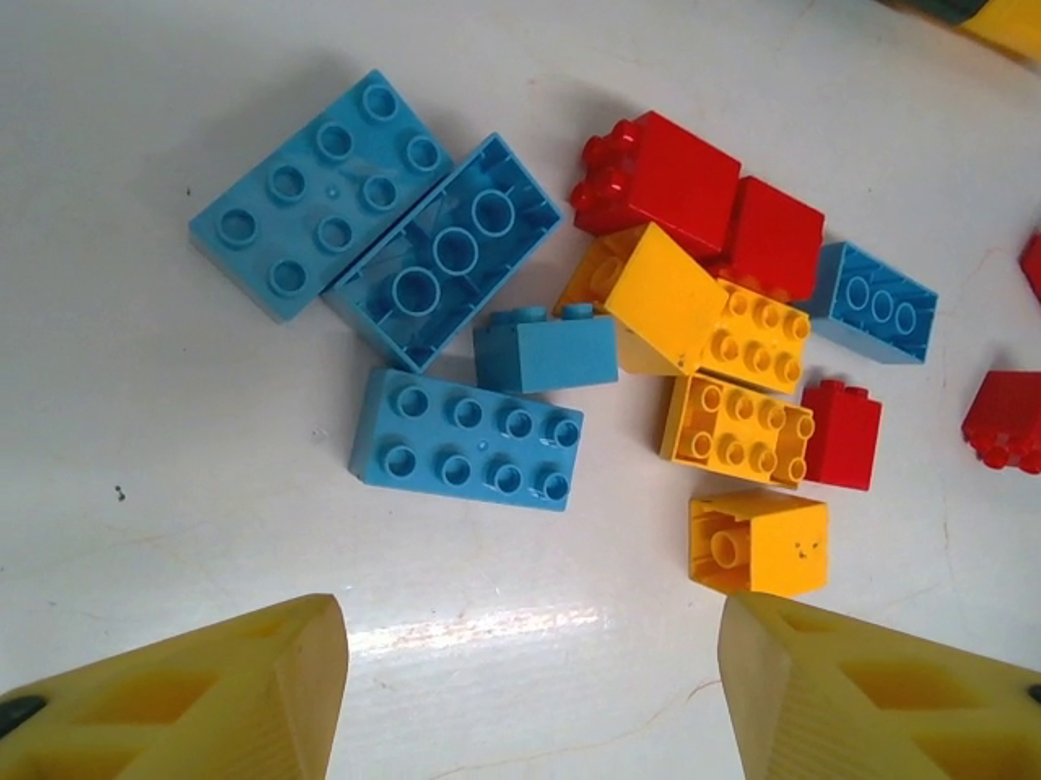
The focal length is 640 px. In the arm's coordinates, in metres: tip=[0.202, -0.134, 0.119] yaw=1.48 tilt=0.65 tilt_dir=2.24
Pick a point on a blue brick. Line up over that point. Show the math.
Blue brick: at (316, 203)
Where the gripper would land: (358, 506)
Error right in the image ≈ -0.013 m
Error up in the image ≈ 0.081 m
Image right, in the arm's axes = (cos(yaw), sin(yaw)) = (cos(1.48), sin(1.48)) = (0.091, 0.996)
Image up, in the arm's axes = (-sin(yaw), cos(yaw)) = (-0.996, 0.091)
Move = error right × image right + error up × image up = -0.013 × (0.091, 0.996) + 0.081 × (-0.996, 0.091) = (-0.082, -0.006) m
Target = tip + move = (0.202, -0.134) + (-0.082, -0.006) = (0.120, -0.140) m
Distance to move = √((-0.082)² + (-0.006)²) = 0.082 m
Lined up to begin with (within 0.02 m)? 0.082 ≥ 0.02, so no
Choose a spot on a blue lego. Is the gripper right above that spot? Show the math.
Blue lego: at (439, 437)
Where the gripper would land: (358, 506)
Error right in the image ≈ 0.018 m
Error up in the image ≈ 0.021 m
Image right, in the arm's axes = (cos(yaw), sin(yaw)) = (cos(1.48), sin(1.48)) = (0.091, 0.996)
Image up, in the arm's axes = (-sin(yaw), cos(yaw)) = (-0.996, 0.091)
Move = error right × image right + error up × image up = 0.018 × (0.091, 0.996) + 0.021 × (-0.996, 0.091) = (-0.019, 0.020) m
Target = tip + move = (0.202, -0.134) + (-0.019, 0.020) = (0.183, -0.114) m
Distance to move = √((-0.019)² + 0.020²) = 0.028 m
Lined up (within 0.02 m)? 0.028 ≥ 0.02, so no
